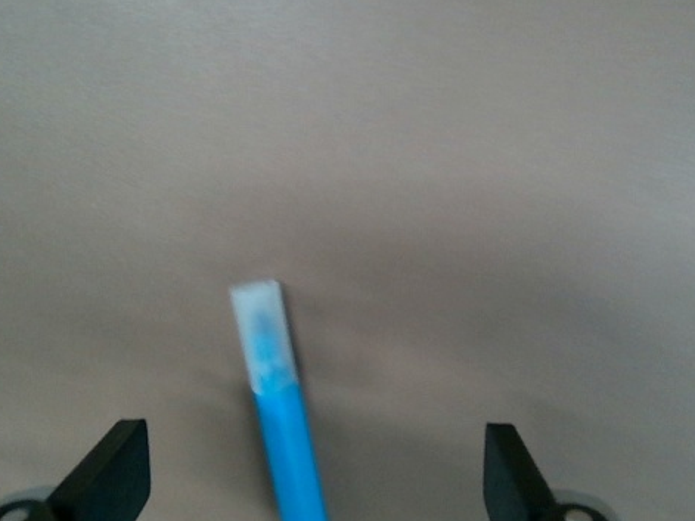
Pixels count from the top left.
> Guess how far the blue marker is from the lens. Give it in inches. Tell me briefly.
It's 7.8 in away.
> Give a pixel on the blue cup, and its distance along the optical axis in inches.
There isn't a blue cup in this view.
